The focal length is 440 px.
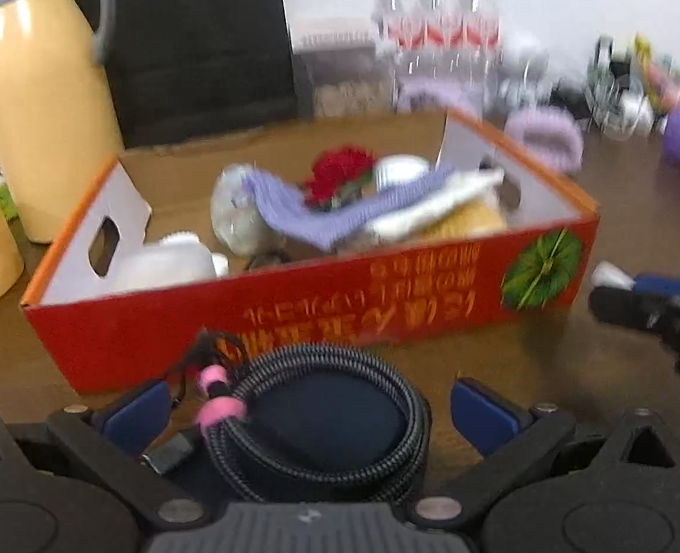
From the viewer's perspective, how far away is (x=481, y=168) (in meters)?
0.360

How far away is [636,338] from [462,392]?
0.190 meters

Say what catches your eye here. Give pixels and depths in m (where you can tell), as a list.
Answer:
- red cardboard box (314,315): 0.221 m
- coiled black braided cable (331,428)

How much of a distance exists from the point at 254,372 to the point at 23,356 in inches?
8.15

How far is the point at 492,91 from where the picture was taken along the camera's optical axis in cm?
63.3

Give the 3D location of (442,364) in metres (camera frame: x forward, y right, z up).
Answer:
(0.239, 0.058, -0.049)

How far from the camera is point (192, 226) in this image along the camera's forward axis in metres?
0.382

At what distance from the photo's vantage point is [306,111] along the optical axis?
21.12 inches

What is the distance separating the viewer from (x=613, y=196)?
0.399 metres

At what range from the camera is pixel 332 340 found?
23.5 centimetres

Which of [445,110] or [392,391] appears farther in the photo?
[445,110]

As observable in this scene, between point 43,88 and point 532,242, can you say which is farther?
point 43,88

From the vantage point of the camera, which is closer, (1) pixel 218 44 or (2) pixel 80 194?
(2) pixel 80 194

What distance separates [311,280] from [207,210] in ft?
0.773

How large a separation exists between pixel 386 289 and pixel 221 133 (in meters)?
0.379

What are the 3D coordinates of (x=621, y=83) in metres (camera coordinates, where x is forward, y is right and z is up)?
(0.603, 0.501, 0.335)

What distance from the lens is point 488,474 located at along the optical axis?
0.071 meters

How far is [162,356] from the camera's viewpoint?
0.218m
